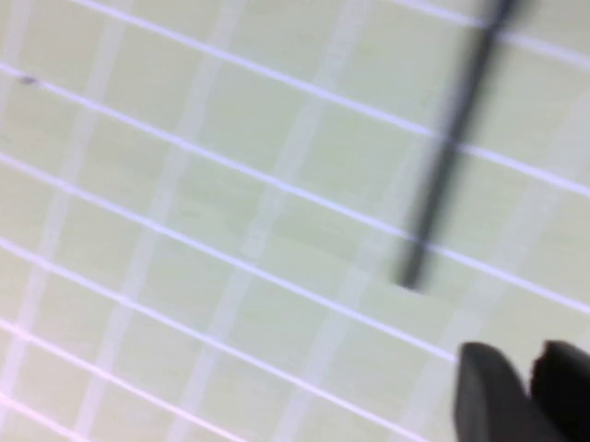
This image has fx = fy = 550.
Not the pixel distance, the real one: how far is the pen seen at (449, 152) from the point at (159, 168) in mm? 114 mm
Not the pixel distance, the real one: how far is the point at (258, 208) from the point at (324, 109) in mm? 47 mm
Not the pixel distance, the real one: how far is the point at (277, 190) from the point at (49, 155) in mm? 95 mm
Not the pixel distance, the real one: how far is the point at (97, 308) from the point at (176, 47) in mm? 114 mm
Tell me the distance between the camera and the point at (159, 168). Give it in mm. 225 mm
Give the depth of the pen seen at (449, 152) relative to the camera. Give it in mm. 212 mm
Tell me the distance from the viewpoint to the point at (176, 47). Give it in mm. 215 mm
